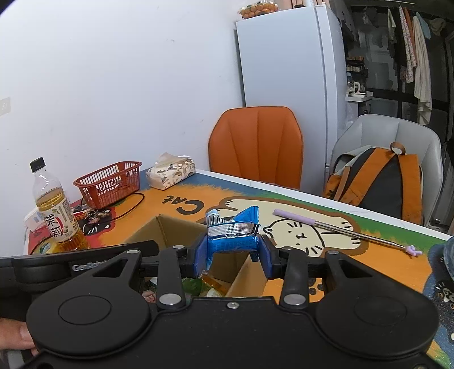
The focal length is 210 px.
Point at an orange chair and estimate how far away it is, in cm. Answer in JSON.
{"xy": [257, 145], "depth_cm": 106.7}
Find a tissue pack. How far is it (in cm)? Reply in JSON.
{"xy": [170, 172], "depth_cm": 61.0}
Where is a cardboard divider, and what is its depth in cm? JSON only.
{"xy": [244, 272], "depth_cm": 18.6}
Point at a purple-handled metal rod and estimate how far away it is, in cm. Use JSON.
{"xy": [340, 230], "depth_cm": 35.0}
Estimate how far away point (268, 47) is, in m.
0.92
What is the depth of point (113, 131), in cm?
69.4
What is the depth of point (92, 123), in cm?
62.3
